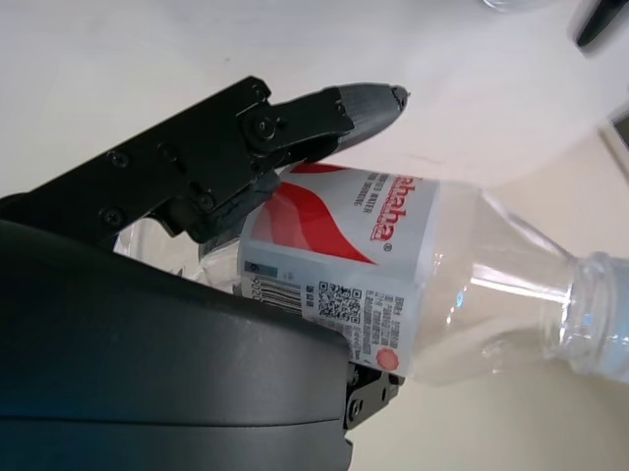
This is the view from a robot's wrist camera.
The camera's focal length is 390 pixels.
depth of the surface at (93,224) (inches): 2.7
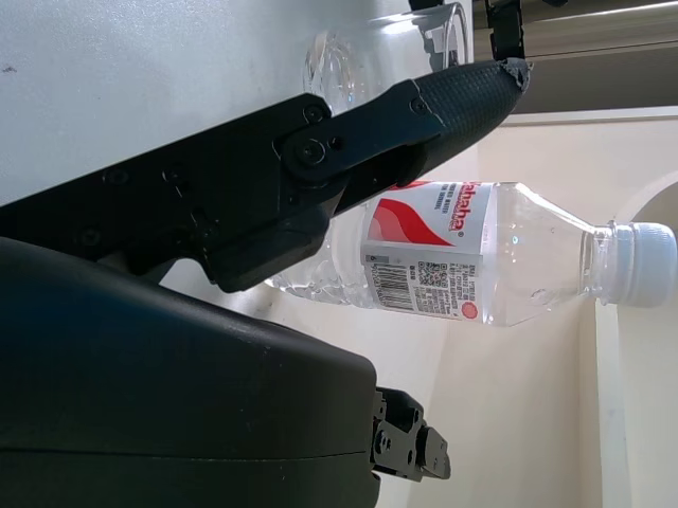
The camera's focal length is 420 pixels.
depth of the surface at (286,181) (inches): 3.1
